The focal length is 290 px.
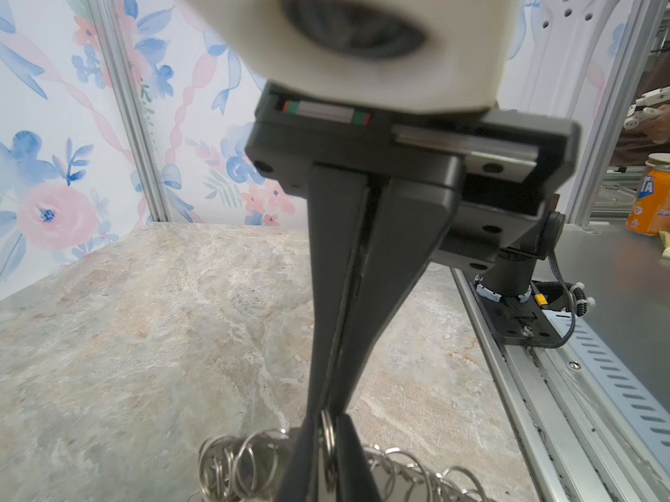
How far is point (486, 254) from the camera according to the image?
4.91 inches

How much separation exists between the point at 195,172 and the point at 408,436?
743 mm

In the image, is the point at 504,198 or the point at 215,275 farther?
the point at 215,275

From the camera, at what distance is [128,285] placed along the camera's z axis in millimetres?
477

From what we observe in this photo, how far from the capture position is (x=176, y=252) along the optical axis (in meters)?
0.586

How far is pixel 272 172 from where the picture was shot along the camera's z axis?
0.362 ft

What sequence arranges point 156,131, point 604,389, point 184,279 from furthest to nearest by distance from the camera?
point 156,131
point 184,279
point 604,389

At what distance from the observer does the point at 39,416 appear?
0.270 metres

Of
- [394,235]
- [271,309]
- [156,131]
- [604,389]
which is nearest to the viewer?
[394,235]

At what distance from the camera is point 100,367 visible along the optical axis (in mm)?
322

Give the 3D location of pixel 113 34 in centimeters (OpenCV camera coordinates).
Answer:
(-48.1, -43.9, 63.8)

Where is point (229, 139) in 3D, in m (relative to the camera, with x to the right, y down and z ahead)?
(-0.255, -0.250, 0.710)

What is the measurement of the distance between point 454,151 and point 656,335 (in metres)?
0.452

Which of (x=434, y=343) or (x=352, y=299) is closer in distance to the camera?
(x=352, y=299)

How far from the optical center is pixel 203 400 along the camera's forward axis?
0.930 feet

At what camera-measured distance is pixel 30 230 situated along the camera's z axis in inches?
20.12

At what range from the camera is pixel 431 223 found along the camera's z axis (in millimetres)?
85

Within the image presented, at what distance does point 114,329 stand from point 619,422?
560mm

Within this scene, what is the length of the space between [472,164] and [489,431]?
25.4 centimetres

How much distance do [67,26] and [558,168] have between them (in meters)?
0.856

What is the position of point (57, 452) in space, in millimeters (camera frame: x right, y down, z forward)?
(-239, 163, 239)

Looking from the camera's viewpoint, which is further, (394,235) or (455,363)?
(455,363)

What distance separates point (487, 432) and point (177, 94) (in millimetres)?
823
